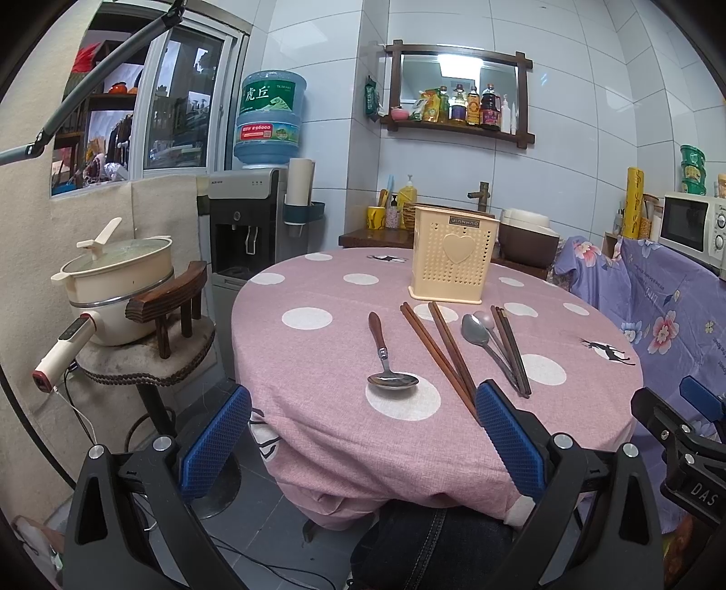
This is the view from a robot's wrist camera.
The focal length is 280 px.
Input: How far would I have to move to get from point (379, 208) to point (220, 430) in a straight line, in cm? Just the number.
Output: 125.9
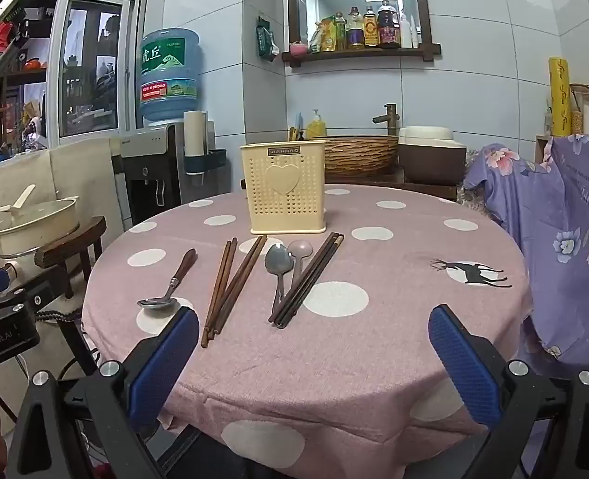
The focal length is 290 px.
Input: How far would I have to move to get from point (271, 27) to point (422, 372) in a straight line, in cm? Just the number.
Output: 146.2
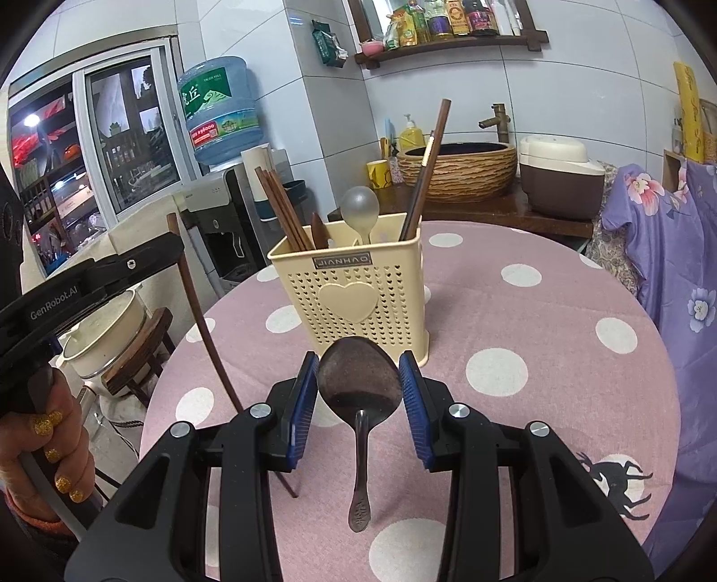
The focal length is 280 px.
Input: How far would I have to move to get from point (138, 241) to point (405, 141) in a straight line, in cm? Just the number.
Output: 107.5
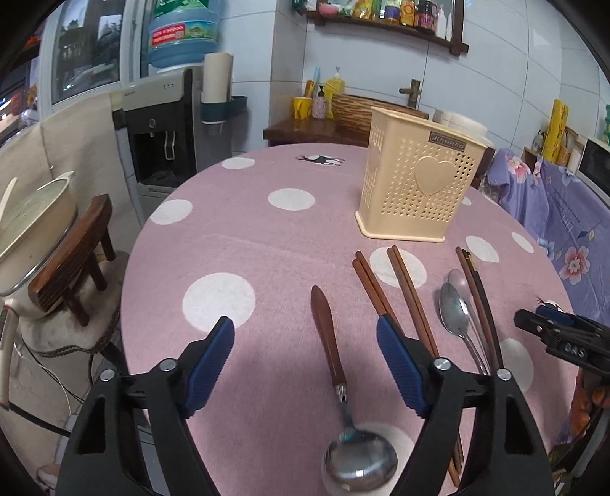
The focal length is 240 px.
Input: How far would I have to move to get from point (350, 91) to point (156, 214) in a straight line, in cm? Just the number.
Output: 105.8
